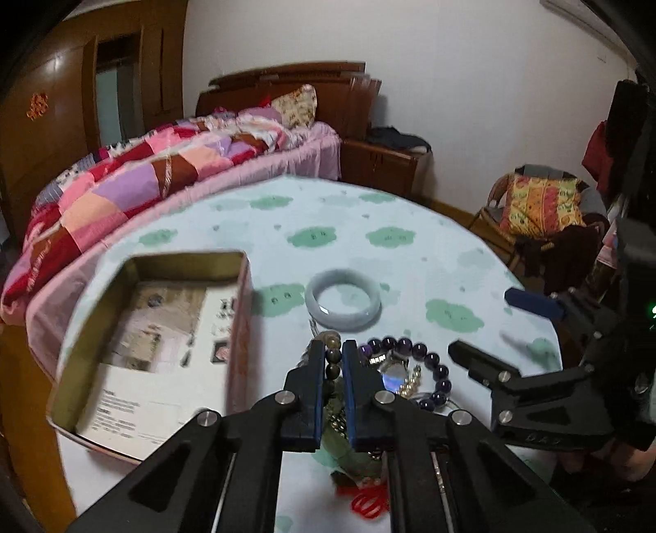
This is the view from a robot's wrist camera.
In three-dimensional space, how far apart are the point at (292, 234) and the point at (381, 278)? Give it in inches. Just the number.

5.2

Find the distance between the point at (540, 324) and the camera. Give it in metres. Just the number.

0.223

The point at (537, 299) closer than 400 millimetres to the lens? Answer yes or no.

Yes

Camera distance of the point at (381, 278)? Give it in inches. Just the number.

10.9

